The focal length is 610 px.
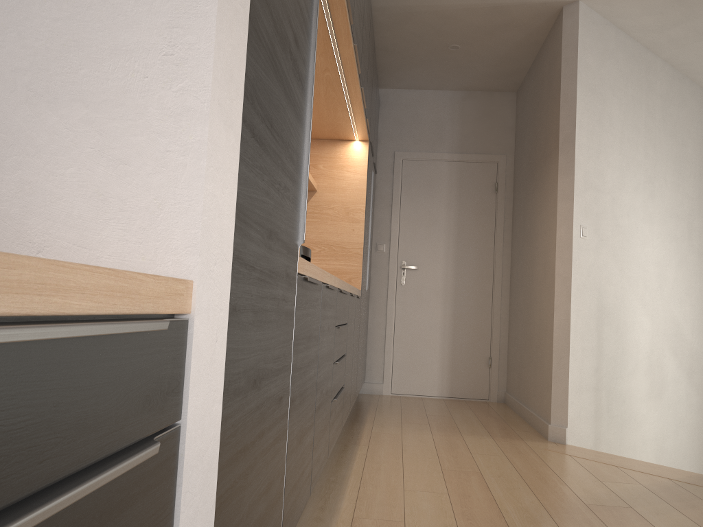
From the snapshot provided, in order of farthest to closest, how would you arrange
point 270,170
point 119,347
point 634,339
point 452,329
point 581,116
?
point 452,329
point 634,339
point 581,116
point 270,170
point 119,347

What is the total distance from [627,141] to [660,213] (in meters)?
0.67

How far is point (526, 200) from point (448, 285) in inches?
40.6

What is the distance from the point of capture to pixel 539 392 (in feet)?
13.1

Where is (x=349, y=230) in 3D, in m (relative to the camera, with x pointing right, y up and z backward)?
(-0.01, 0.23, -4.13)

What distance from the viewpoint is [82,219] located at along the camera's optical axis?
77 cm

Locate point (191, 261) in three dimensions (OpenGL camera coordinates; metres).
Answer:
(-0.20, 0.00, -0.75)

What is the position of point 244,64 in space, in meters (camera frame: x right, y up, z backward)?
(-0.16, 0.30, -0.92)

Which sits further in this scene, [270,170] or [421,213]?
[421,213]

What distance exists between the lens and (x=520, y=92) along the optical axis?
5.16 meters

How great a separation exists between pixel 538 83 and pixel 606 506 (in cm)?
309

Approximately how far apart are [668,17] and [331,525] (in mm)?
3745

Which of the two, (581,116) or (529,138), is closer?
(581,116)

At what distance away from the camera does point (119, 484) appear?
0.57 meters

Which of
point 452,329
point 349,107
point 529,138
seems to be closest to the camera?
point 349,107

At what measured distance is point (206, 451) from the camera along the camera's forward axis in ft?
2.70

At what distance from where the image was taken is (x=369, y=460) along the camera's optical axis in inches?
116

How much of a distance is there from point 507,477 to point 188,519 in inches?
89.9

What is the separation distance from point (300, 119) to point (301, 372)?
67 centimetres

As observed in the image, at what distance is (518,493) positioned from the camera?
2516 mm

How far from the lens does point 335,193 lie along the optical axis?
13.6ft

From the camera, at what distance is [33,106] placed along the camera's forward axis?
79cm
